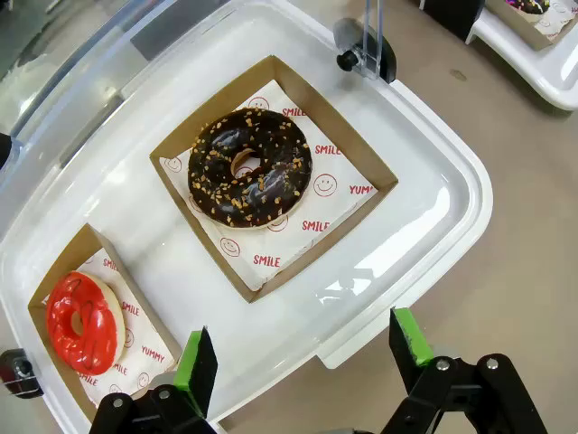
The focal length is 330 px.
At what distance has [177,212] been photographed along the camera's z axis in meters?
0.258

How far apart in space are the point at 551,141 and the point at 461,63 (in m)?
0.112

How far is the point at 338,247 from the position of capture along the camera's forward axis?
0.768 ft

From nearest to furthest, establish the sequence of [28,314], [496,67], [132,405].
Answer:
[132,405] < [496,67] < [28,314]

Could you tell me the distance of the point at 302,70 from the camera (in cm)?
24.8

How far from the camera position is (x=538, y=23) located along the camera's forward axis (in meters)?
0.219

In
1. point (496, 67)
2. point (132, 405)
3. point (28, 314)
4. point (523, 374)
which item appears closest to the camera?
point (132, 405)

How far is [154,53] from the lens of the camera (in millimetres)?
260

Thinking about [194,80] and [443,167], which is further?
[194,80]

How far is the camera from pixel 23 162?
0.247 m

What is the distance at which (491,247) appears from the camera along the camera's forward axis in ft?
0.733

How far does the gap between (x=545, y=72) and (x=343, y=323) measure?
300 millimetres

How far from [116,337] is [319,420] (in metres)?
0.178

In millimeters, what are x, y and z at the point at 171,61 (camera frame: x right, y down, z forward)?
(-110, -150, 270)

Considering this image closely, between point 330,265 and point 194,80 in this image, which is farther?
point 194,80

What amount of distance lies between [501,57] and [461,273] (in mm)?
194

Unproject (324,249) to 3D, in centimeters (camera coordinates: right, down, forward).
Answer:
(2.6, 1.9, 22.8)

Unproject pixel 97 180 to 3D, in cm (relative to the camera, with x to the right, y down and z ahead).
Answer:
(-18.5, -4.0, 27.9)

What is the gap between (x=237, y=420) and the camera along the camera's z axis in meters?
0.234

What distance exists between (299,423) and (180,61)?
33.4cm

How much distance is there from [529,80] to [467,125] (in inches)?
3.07

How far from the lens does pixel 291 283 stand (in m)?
0.236
